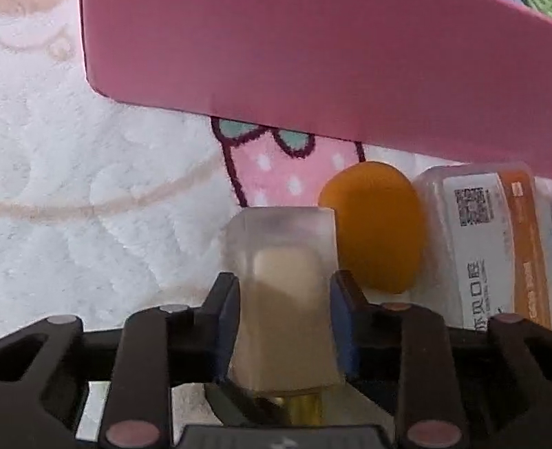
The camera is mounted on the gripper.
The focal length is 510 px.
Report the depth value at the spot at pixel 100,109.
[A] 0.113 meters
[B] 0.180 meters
B
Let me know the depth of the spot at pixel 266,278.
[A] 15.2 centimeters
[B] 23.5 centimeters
A
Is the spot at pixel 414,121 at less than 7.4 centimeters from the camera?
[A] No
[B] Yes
A
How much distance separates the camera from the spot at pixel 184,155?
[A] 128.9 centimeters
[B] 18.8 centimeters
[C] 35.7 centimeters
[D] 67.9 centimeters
B
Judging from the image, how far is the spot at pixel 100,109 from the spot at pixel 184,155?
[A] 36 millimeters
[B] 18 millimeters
A
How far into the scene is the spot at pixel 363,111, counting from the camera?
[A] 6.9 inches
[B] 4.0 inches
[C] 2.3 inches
A
